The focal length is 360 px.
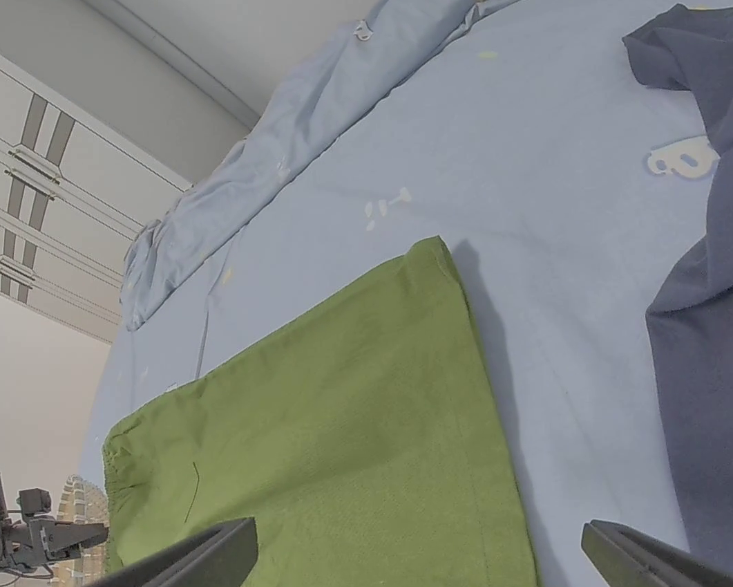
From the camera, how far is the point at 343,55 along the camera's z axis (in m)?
0.51

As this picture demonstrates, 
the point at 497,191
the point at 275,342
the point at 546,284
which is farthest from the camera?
the point at 275,342

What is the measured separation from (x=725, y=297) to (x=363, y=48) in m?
0.54

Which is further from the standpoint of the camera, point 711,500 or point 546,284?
point 546,284

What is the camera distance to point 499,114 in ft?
0.92

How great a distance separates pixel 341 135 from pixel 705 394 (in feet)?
1.66

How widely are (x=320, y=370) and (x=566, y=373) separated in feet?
0.50

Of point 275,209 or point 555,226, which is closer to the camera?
point 555,226

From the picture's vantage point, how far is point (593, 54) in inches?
9.55

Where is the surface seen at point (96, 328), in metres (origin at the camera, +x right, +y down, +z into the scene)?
(-1.695, 0.154, 1.968)

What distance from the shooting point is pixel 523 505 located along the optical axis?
125mm

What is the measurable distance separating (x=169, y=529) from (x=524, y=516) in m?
0.33

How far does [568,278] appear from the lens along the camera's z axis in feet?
0.55

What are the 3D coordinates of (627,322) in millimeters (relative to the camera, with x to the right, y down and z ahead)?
(116, 9, 134)

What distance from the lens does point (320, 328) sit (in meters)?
0.25

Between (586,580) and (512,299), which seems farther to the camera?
(512,299)

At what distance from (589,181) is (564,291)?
77 mm

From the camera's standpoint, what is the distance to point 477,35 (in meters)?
0.41

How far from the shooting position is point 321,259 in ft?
1.13

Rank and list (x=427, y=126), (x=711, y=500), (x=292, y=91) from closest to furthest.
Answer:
(x=711, y=500)
(x=427, y=126)
(x=292, y=91)

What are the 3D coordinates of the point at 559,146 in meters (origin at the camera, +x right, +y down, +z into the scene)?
(0.127, -0.104, 0.215)

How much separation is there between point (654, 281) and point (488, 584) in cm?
15.4

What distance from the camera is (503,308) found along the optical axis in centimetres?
18.4
